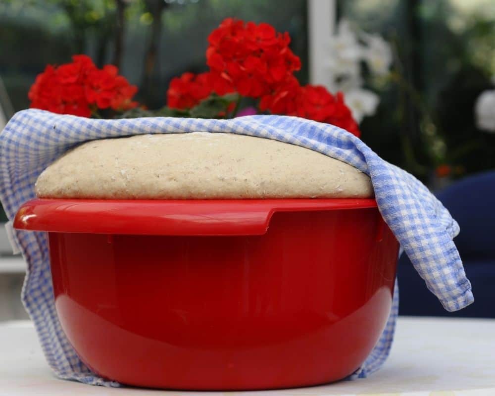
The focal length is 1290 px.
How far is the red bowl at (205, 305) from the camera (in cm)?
93.2
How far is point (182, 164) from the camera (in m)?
0.92
